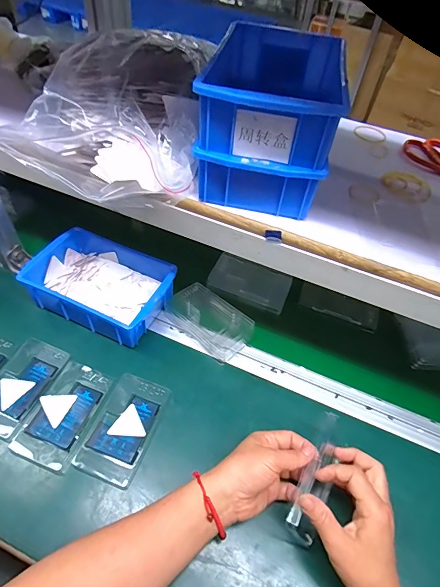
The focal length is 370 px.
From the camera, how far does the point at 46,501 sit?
0.414m

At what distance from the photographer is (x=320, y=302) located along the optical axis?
62.8cm

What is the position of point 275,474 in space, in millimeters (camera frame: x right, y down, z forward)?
(56, 185, 376)

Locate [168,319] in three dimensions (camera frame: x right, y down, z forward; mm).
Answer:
(-82, 42, 583)

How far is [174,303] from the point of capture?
585 mm

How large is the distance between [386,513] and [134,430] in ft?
0.953

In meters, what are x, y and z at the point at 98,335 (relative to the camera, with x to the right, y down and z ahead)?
(-0.187, 0.065, 0.565)

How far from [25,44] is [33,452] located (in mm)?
576

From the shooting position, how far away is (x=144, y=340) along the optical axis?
55.8 cm

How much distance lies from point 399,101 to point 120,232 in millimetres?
2169

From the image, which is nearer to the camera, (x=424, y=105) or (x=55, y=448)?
(x=55, y=448)

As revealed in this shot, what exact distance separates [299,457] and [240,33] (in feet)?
1.607

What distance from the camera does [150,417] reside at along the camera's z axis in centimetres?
47.6

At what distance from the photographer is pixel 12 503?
0.410 m

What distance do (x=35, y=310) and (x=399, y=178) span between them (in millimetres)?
555

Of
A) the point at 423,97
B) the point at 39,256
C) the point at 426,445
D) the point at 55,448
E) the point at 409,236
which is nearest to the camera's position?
the point at 409,236

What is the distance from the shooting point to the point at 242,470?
1.228ft

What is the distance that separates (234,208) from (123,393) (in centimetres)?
28.2

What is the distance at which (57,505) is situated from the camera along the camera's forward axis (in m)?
0.413

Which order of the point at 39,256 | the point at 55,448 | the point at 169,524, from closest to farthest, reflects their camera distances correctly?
1. the point at 169,524
2. the point at 55,448
3. the point at 39,256

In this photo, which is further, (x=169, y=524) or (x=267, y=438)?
(x=267, y=438)

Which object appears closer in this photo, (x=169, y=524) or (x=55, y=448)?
(x=169, y=524)

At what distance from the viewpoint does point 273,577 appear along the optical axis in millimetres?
385
